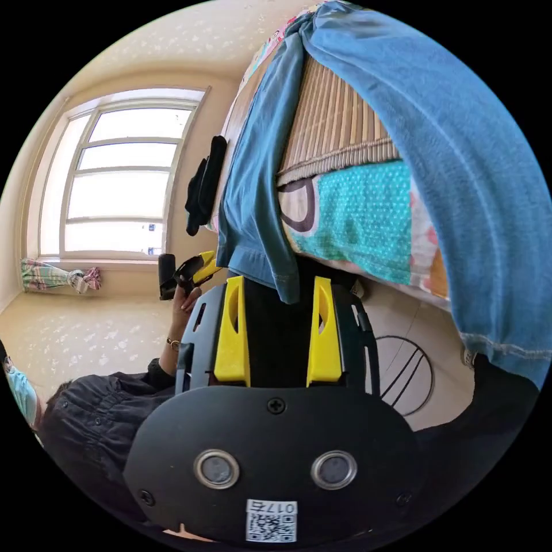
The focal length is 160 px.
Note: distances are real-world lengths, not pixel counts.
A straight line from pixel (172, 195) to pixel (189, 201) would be 77.9 cm long.
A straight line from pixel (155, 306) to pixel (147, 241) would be 58.8 cm long.
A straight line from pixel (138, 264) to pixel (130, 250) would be 20.6 cm long.
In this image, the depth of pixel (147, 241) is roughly 114.7 cm.
